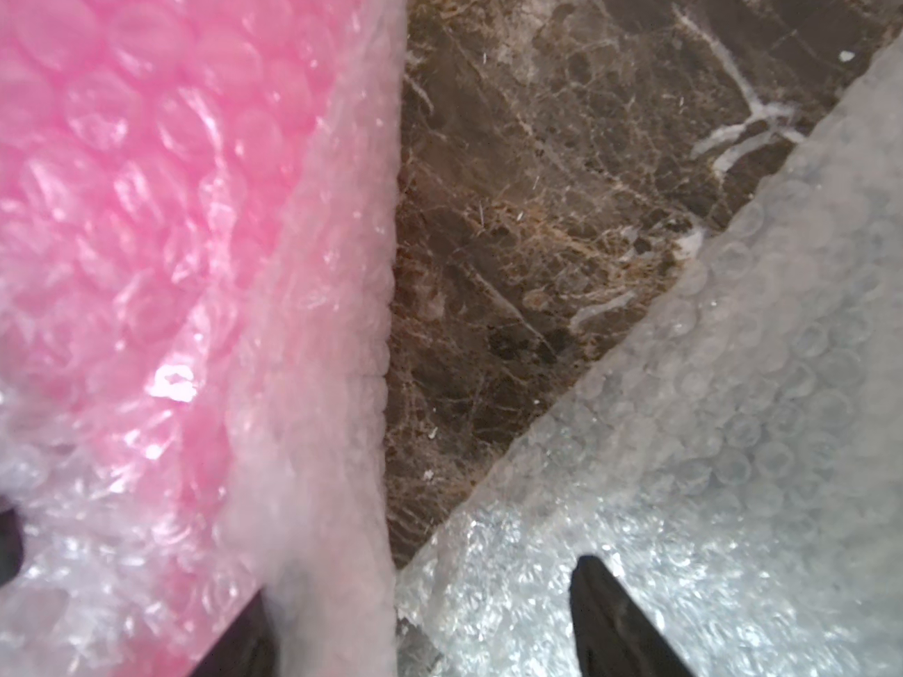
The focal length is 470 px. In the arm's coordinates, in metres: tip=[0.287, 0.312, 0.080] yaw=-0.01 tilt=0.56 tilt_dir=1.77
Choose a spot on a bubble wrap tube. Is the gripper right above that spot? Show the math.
Bubble wrap tube: at (823, 461)
Where the gripper would land: (463, 502)
Offset right in the image ≈ 0.104 m
Offset up in the image ≈ 0.016 m
Image right, in the arm's axes = (cos(yaw), sin(yaw)) = (cos(-0.01), sin(-0.01)) = (1.000, -0.010)
Image up, in the arm's axes = (-sin(yaw), cos(yaw)) = (0.010, 1.000)
Move = offset right × image right + offset up × image up = 0.104 × (1.000, -0.010) + 0.016 × (0.010, 1.000) = (0.104, 0.015) m
Target = tip + move = (0.287, 0.312) + (0.104, 0.015) = (0.391, 0.327) m
Distance to move = √(0.104² + 0.015²) = 0.105 m
Lined up (within 0.02 m)? 0.105 ≥ 0.02, so no
